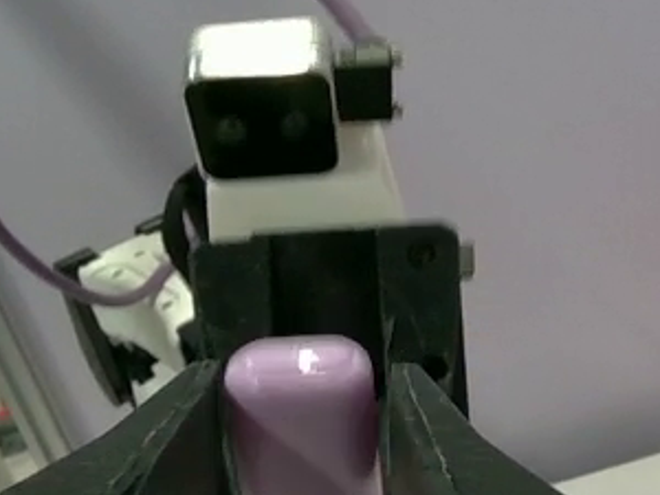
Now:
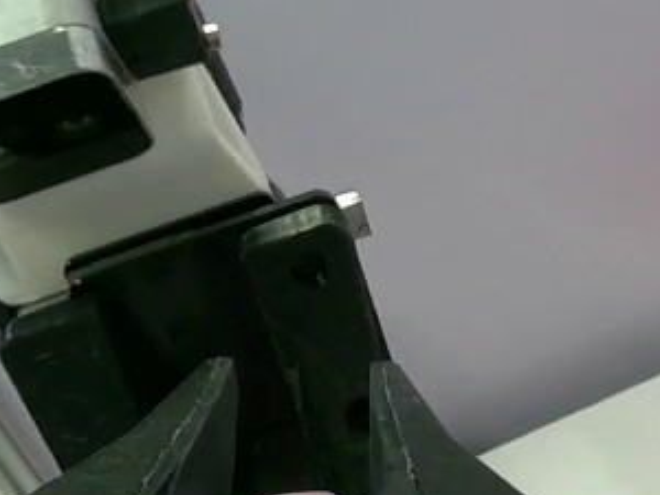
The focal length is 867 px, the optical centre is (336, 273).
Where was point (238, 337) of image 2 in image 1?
moved
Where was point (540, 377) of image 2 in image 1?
[573, 431]
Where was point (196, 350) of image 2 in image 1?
moved
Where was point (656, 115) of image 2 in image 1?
out of view
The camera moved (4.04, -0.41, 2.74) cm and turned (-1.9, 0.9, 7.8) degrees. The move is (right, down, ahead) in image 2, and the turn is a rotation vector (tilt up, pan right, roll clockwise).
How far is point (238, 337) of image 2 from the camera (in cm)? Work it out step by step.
In image 1: it moved, so can't triangulate
Depth ~ 18.7 cm
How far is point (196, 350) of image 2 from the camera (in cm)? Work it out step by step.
In image 1: it moved, so can't triangulate
Depth ~ 18.7 cm
